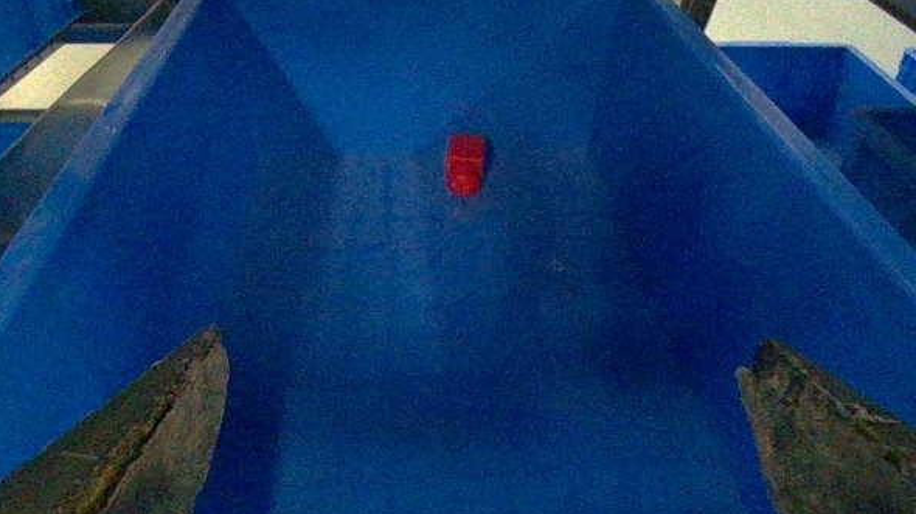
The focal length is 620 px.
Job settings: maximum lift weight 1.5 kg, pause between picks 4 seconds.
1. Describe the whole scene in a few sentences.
The view looks down into a deep blue bin that holds a single small red object near its far end. Two worn, greyish gripper fingers reach in from the lower left and lower right corners. Parts of other blue containers and some pale surfaces show beyond the bin's edges.
2. How deep is the red block at (464, 162) relative to the fingertips, in the gripper's pointing direction? Roughly is fine.
41 cm
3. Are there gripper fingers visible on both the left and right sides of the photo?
Yes, one finger is visible on each side.
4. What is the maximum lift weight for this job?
1.5 kg
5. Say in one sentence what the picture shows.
A gripper's two fingers are held over a blue bin with one small red object inside.
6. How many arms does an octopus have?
An octopus has eight arms.
